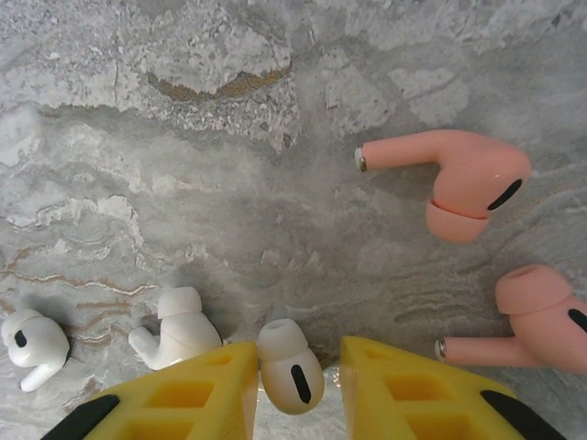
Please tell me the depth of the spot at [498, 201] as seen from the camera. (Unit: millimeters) roughly 66mm
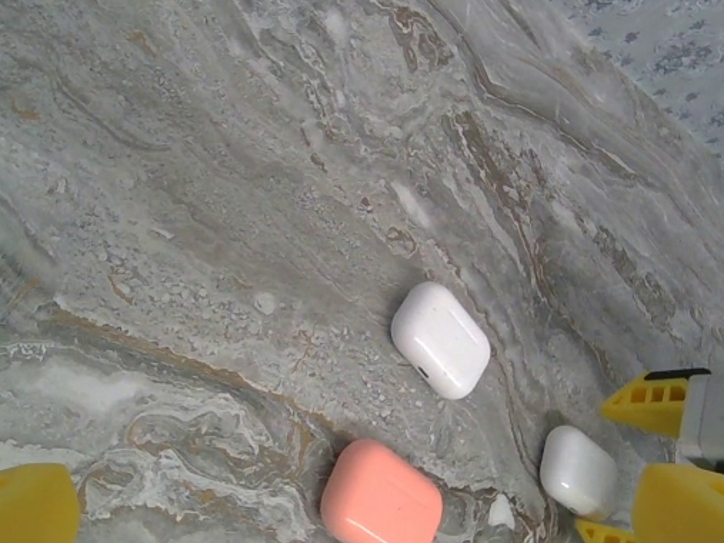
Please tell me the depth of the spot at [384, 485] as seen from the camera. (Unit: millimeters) roughly 242mm
